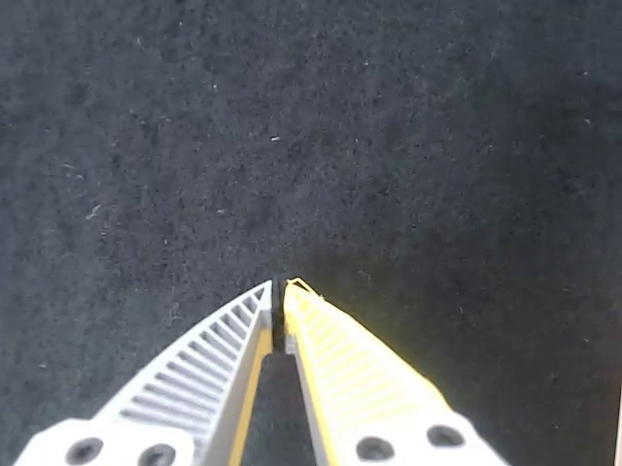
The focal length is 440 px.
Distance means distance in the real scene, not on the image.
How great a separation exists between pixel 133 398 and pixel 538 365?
12.5 cm

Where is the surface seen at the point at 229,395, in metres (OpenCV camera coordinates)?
(-0.014, 0.033, 0.087)

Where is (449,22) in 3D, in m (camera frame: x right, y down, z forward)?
(0.050, -0.068, 0.148)

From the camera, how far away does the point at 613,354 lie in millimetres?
144

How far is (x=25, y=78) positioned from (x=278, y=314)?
11.4cm

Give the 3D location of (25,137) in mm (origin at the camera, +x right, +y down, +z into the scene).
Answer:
(-90, -29, 145)

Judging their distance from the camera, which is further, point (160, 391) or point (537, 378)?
point (537, 378)

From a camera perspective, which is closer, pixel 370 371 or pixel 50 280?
pixel 370 371

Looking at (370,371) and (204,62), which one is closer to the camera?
(370,371)

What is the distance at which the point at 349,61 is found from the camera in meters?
0.147

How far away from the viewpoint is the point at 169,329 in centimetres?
14.3

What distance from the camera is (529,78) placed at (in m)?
0.147

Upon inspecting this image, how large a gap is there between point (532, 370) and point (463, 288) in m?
0.034

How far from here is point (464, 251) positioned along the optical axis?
0.476 feet

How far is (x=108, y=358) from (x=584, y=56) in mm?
185

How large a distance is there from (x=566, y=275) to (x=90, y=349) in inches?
6.14

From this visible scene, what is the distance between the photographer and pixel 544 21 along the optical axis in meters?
0.148

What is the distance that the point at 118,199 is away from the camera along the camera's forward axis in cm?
14.5

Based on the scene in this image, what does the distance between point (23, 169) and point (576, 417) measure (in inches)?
7.77

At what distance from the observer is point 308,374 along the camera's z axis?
3.90 inches

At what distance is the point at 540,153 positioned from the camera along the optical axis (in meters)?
0.147
